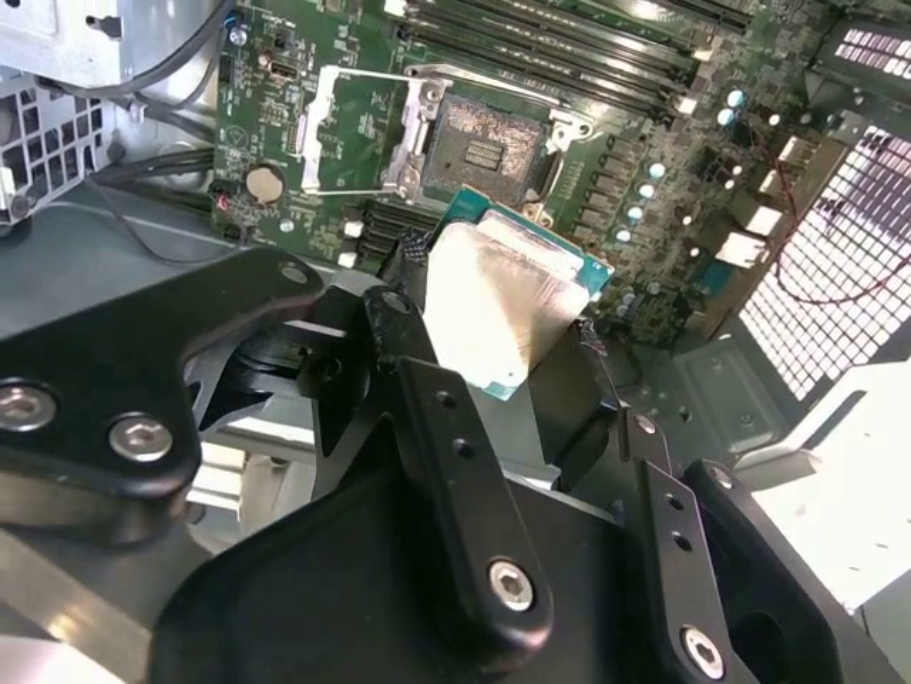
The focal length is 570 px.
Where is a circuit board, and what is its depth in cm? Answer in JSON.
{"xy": [615, 120], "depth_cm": 29.6}
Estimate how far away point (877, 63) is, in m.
0.236
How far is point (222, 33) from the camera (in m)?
0.258
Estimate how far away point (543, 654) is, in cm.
6.3
